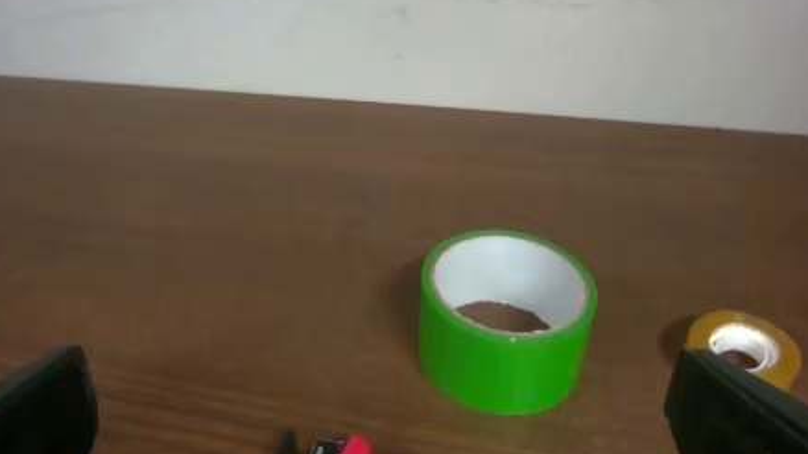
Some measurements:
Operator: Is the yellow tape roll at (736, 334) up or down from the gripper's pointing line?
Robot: down
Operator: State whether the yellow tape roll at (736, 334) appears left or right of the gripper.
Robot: right
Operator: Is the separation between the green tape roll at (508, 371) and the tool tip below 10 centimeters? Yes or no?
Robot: no
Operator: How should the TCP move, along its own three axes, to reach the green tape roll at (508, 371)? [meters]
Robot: 0.057 meters to the right, 0.137 meters down and 0.142 meters forward
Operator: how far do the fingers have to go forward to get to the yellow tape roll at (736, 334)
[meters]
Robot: 0.184 meters
